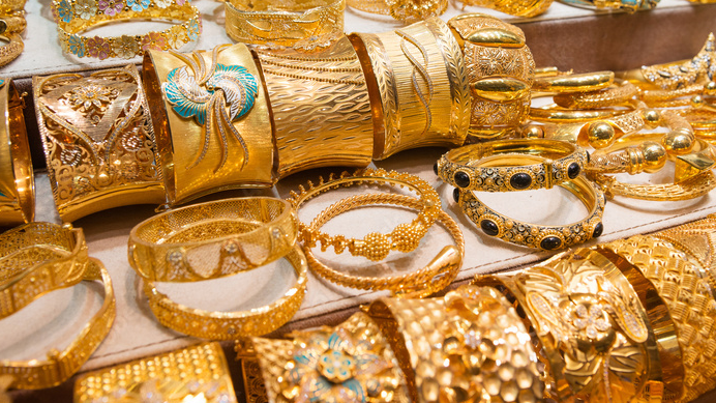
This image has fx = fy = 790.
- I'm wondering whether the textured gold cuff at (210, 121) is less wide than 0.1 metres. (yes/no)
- yes
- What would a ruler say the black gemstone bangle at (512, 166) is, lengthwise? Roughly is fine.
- about 0.06 metres
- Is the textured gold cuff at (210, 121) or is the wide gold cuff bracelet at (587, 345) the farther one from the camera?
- the textured gold cuff
